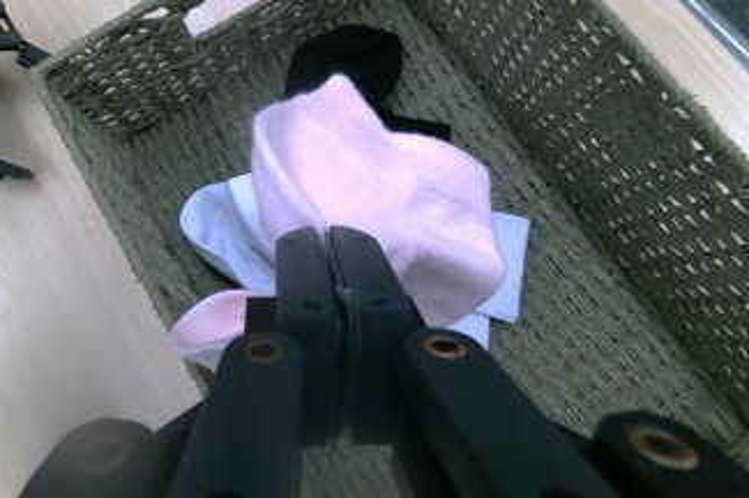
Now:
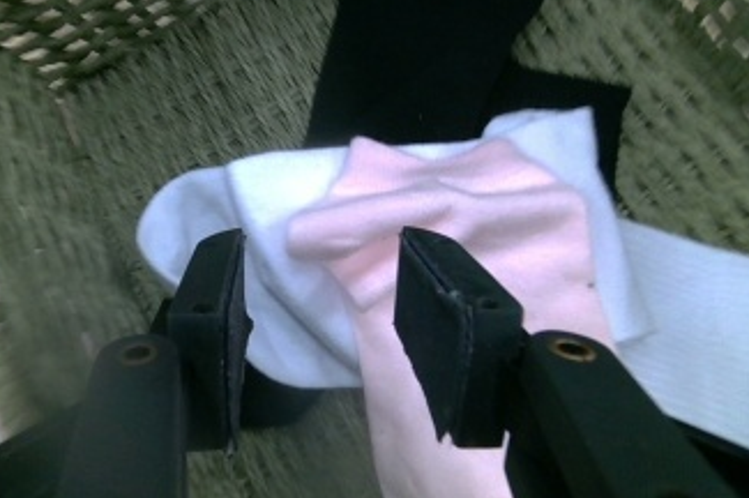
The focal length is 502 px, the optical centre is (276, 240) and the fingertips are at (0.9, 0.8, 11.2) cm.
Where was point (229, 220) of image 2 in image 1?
[229, 211]
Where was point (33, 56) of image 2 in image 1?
[111, 124]
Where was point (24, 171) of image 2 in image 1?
[123, 191]
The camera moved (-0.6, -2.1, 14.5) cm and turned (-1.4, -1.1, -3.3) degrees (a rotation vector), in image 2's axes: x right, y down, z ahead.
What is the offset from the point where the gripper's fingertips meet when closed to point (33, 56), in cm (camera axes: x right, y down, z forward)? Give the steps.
In image 1: (111, 124)
Lens distortion: small
Without the rotation = (111, 124) rotated by (1.4, 1.1, 3.3) degrees = (128, 103)
Disparity in x = 128 - 33 = 95 px
Pixels from centre = 128 - 276 = -148 px
Depth = (focal length * move right - pixels from centre * move ahead) / disparity = (502 * (-0.6) - (-148) * 14.5) / 95 = (-301.2 - (-2146)) / 95 = 1844.8 / 95 = 19.4 cm
Right of the camera = (x - centre x) * depth / focal length = (33 - 276) * 19.4 / 502 = -9.4 cm
Down from the camera = (y - centre y) * depth / focal length = (56 - 240) * 19.4 / 502 = -7.1 cm
Offset = (right, down, depth) - fingertips = (-9.4, -7.1, 19.4) - (0.9, 0.8, 11.2) = (-10.3, -7.9, 8.2) cm
Between the fingers? no
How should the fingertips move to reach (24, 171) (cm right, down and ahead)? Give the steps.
In image 1: (123, 191)
Lens distortion: small
Without the rotation = (123, 191) rotated by (1.4, 1.1, 3.3) degrees = (136, 170)
Disparity in x = 136 - 24 = 112 px
Pixels from centre = 136 - 276 = -140 px
Depth = (focal length * move right - pixels from centre * move ahead) / disparity = (502 * (-0.6) - (-140) * 14.5) / 112 = (-301.2 - (-2030)) / 112 = 1728.8 / 112 = 15.4 cm
Right of the camera = (x - centre x) * depth / focal length = (24 - 276) * 15.4 / 502 = -7.7 cm
Down from the camera = (y - centre y) * depth / focal length = (171 - 240) * 15.4 / 502 = -2.1 cm
Offset = (right, down, depth) - fingertips = (-7.7, -2.1, 15.4) - (0.9, 0.8, 11.2) = (-8.6, -2.9, 4.2) cm
Between the fingers? no
